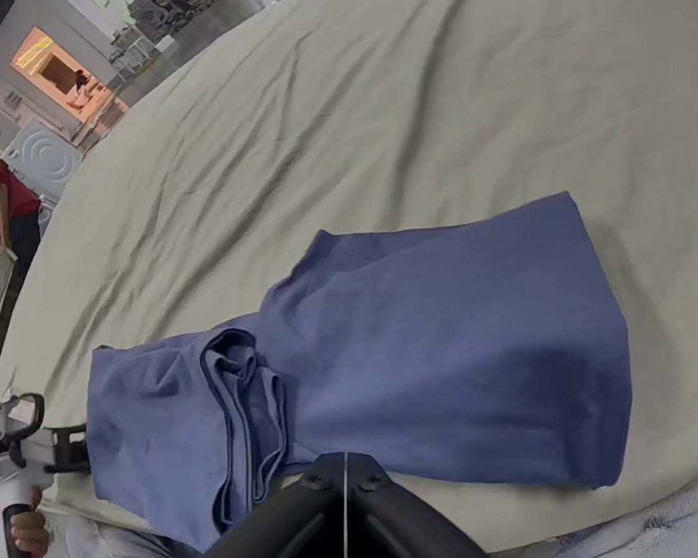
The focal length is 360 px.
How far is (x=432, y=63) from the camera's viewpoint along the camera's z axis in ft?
1.08

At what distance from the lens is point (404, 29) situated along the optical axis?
1.285 feet

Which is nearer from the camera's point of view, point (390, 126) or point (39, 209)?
point (390, 126)

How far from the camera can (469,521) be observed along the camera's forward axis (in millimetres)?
146

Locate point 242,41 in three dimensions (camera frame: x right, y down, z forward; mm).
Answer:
(-246, -568, 711)

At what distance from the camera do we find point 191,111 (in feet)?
1.94

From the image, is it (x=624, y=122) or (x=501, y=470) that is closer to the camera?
(x=501, y=470)

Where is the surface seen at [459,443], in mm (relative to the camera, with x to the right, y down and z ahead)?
(51, 74, 145)

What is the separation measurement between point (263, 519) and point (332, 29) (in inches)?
24.57

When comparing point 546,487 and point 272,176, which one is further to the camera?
point 272,176

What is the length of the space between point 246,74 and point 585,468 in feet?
2.23

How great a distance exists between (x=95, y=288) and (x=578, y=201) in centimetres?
57.1

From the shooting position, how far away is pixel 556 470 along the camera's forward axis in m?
0.13

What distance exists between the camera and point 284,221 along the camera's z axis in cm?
30.6

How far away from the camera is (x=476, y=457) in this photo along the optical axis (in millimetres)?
142

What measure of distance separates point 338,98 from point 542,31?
23.8 cm

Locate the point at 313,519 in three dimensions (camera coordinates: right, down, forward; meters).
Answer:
(-0.008, 0.055, 0.069)

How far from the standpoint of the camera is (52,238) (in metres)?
0.80

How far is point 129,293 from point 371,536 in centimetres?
41.6

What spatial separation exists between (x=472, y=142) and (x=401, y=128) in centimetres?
6.6

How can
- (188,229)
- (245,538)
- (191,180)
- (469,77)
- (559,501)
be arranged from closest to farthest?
(245,538) → (559,501) → (469,77) → (188,229) → (191,180)

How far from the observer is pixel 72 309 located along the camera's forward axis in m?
0.46

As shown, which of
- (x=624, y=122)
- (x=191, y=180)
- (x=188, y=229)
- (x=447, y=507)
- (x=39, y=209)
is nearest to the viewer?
(x=447, y=507)
